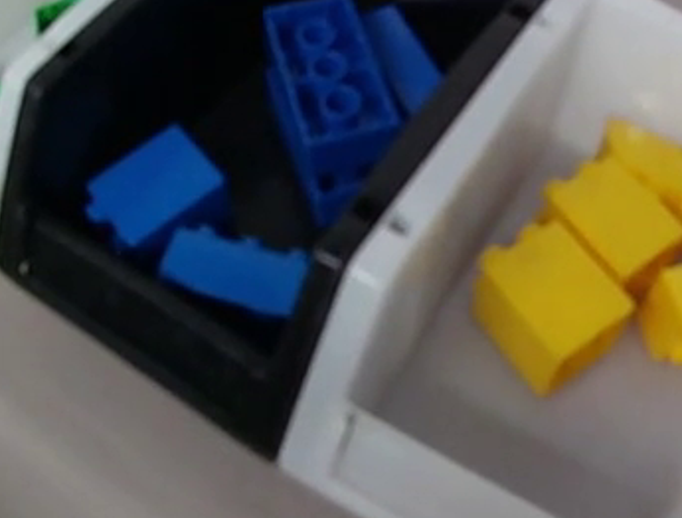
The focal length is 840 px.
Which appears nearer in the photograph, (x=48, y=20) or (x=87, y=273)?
(x=87, y=273)

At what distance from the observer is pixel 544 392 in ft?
0.848

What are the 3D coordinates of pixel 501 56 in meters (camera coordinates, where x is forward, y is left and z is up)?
(0.239, -0.046, 0.061)

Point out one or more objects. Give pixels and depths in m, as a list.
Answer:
- black bin (135, 287): 0.237 m

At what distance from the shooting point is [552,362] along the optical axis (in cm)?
24.3

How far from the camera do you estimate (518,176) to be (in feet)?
0.946

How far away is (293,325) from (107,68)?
113mm

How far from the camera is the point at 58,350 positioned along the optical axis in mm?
278

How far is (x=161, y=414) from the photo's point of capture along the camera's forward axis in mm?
266

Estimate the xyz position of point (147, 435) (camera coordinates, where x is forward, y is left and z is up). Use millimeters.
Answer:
(262, 65, -57)

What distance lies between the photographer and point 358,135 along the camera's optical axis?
0.269 metres

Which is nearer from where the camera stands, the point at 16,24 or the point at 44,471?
the point at 44,471

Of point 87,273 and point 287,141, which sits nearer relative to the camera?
point 87,273

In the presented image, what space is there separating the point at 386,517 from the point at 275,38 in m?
0.165

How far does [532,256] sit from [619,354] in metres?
0.051

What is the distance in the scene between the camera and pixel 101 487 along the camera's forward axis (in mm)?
253

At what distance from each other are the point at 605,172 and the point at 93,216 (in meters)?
0.172

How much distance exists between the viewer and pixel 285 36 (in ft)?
0.975
